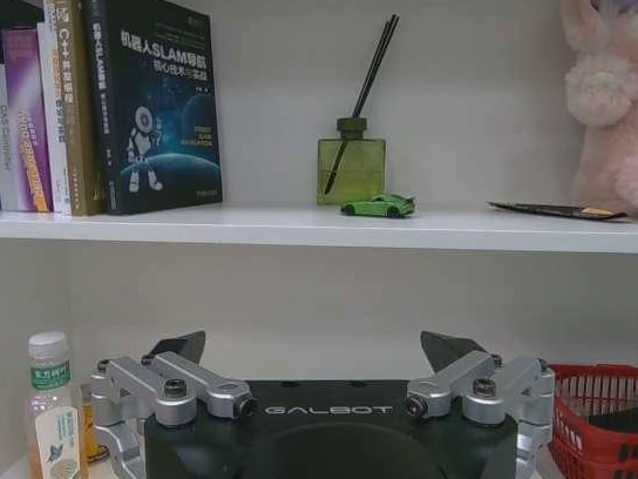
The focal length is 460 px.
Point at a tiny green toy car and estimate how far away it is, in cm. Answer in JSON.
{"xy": [384, 204], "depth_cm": 48.8}
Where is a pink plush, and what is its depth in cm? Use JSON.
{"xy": [615, 81], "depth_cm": 45.4}
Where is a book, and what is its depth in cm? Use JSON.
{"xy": [154, 87], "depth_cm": 54.3}
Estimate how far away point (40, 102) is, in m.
0.509
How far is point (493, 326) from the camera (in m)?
0.665
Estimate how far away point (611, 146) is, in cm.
49.3
